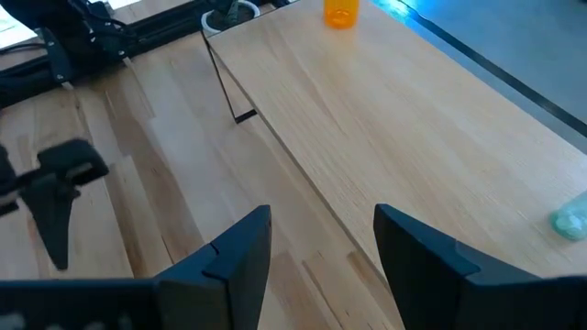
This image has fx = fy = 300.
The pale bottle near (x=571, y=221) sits 19.3 centimeters from the gripper's fingertips.
